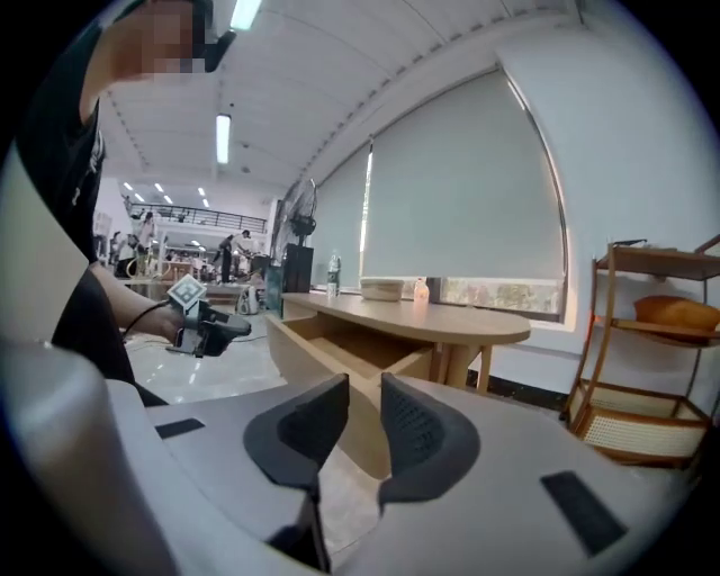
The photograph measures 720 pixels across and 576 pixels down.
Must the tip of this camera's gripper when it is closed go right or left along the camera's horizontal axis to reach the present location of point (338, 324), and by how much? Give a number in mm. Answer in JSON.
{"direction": "left", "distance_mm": 87}

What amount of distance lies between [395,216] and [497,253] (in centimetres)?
108.9

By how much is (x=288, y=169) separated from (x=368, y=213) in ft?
9.53

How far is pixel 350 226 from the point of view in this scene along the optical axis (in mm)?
2395

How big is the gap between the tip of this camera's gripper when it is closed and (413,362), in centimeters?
15.2

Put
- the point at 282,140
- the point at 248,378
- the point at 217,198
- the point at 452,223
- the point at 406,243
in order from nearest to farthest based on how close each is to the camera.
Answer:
the point at 248,378 < the point at 452,223 < the point at 406,243 < the point at 282,140 < the point at 217,198

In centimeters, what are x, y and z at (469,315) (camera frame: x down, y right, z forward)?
(7.6, 30.0, 43.9)

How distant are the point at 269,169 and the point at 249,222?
173.6cm

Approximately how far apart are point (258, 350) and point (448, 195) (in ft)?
6.83

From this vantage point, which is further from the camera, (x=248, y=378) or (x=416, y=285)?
(x=416, y=285)

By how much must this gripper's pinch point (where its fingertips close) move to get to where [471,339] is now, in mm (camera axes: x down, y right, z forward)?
(21, 166, 116)

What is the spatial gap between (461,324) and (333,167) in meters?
3.73

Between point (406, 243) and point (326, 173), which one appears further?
point (326, 173)

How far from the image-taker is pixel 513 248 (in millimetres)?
921

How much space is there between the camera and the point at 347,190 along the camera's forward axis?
256.5 centimetres

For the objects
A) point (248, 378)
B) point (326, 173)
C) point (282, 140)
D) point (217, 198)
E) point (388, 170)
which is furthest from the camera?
point (217, 198)

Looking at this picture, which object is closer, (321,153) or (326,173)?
(321,153)

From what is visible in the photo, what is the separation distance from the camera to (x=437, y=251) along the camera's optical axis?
137.3 cm

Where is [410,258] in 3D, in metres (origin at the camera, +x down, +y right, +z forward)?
(-0.295, 0.439, 1.590)

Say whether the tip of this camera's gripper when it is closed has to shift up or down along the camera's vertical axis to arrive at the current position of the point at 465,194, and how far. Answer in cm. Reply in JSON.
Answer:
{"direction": "up", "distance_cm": 82.8}

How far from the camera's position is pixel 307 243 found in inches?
144.50

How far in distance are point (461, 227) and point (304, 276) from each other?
227.5cm

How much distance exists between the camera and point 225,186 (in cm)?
340.8

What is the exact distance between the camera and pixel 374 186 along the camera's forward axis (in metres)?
2.03

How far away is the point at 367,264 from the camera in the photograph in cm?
205.9

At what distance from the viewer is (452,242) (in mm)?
1268

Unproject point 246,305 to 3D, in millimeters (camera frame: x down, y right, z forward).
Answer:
(265, -1881, 2411)
